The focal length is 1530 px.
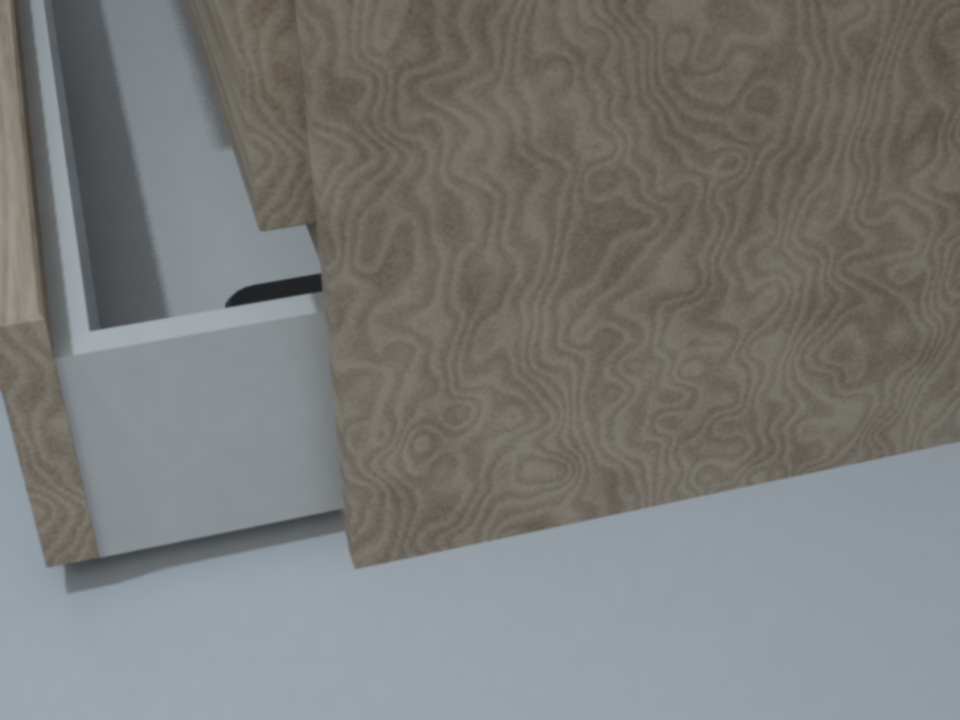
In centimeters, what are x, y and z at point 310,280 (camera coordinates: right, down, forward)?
(-4.8, -2.3, 43.5)

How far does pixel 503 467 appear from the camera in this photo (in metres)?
0.361

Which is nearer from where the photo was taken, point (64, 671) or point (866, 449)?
point (64, 671)

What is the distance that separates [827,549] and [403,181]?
0.141 meters

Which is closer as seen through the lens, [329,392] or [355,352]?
[355,352]

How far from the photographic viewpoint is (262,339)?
0.338 m

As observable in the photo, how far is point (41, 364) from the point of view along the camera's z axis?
0.324 metres

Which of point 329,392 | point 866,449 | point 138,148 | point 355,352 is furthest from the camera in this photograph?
point 138,148

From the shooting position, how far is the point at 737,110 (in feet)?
1.058

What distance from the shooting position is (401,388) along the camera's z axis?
340 mm

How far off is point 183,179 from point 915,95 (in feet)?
0.837

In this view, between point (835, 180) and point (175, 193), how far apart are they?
235mm

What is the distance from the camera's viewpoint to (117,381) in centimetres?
33.4

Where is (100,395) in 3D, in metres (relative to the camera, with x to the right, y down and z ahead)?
(-0.083, 0.008, 0.335)

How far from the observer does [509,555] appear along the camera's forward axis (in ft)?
1.212

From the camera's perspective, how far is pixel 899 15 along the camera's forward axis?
320 millimetres

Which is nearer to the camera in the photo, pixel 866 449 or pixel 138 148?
pixel 866 449

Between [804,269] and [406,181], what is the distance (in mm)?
100

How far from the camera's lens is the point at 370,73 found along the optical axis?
29.4 cm

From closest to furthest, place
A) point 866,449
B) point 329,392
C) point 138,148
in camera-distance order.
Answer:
point 329,392
point 866,449
point 138,148

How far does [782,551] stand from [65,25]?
378mm

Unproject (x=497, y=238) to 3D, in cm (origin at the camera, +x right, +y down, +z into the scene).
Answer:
(0.4, -2.6, 32.4)

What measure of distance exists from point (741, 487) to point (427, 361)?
98 mm
